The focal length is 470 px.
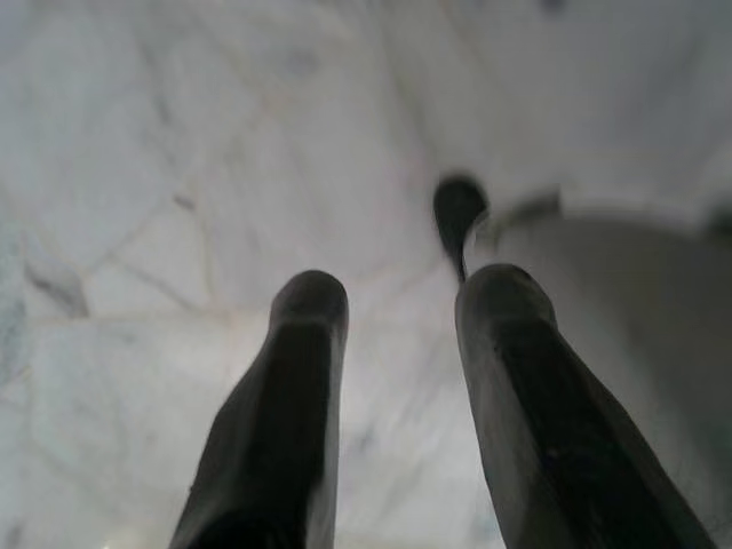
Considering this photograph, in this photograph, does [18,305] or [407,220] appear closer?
[407,220]

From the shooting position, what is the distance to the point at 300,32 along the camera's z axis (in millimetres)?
595

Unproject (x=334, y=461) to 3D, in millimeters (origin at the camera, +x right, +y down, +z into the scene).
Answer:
(-5, 27, 66)

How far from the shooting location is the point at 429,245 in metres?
0.61

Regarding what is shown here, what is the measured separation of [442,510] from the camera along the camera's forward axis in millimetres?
644

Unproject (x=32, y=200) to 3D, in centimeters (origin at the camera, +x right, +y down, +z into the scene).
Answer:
(-49.4, -10.8, 66.3)

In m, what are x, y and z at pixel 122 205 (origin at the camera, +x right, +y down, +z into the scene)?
(-0.352, -0.099, 0.647)

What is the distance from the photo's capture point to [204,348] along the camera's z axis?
2.154 ft

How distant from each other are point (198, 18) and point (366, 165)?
0.30 meters

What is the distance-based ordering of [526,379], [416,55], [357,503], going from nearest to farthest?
[526,379]
[416,55]
[357,503]

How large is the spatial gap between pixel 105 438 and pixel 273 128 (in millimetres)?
529

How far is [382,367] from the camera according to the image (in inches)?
24.84

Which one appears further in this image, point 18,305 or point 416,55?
point 18,305

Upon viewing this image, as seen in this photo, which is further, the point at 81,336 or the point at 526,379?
the point at 81,336

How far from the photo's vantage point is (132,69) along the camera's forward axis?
626 mm

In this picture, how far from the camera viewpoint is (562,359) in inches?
2.65

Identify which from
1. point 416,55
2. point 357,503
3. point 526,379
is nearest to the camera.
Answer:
point 526,379

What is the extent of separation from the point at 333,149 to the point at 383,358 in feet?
0.95

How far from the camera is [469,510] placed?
2.098 feet

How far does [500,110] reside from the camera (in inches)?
22.79

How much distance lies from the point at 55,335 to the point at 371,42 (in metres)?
0.62

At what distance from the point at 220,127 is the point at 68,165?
0.24 metres

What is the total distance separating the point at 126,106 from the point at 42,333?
36.0cm
